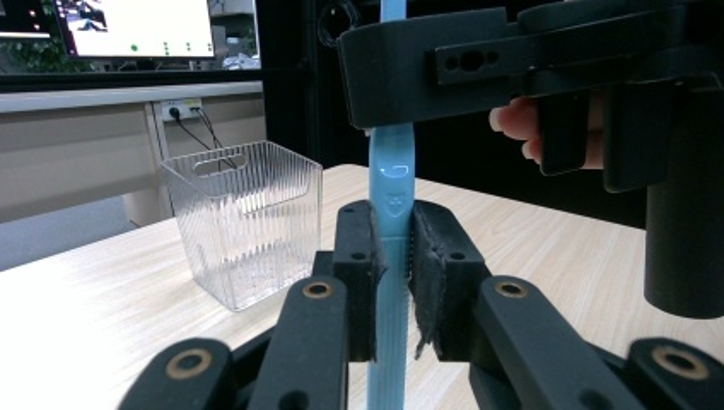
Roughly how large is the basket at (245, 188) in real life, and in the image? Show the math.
Real span ≈ 14.2 cm
Opposite edges: (236, 148), (272, 292)
Apparent span = √((272 − 236)² + (292 − 148)²) = 148 px
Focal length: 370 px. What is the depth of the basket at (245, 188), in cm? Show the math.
Depth = focal length × real span ÷ apparent span = 370 × 14.2 ÷ 148 = 35.5 cm
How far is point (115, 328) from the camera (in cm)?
28.6
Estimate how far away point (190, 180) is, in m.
0.332
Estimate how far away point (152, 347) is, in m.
0.268
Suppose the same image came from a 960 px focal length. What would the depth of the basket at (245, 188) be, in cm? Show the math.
Depth = focal length × real span ÷ apparent span = 960 × 14.2 ÷ 148 = 92.1 cm
